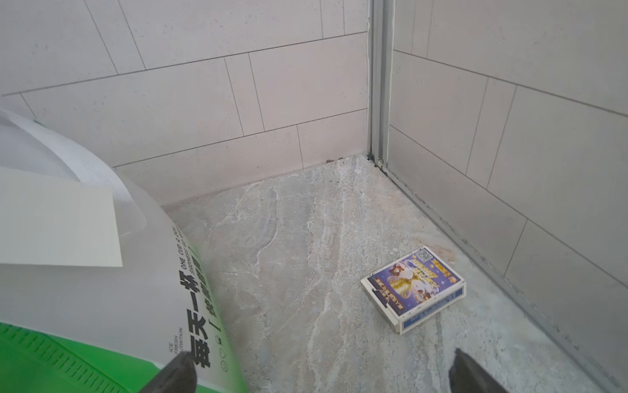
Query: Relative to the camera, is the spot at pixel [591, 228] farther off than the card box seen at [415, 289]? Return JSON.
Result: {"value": false}
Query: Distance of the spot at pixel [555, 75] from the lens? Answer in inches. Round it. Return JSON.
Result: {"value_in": 9}
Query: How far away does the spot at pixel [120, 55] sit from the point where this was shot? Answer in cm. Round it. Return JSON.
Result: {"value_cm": 41}
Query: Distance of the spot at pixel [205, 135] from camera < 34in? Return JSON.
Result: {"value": true}
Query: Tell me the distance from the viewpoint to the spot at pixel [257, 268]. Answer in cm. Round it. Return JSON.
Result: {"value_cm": 37}
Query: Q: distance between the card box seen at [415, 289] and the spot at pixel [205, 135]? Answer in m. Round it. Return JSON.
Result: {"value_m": 0.40}
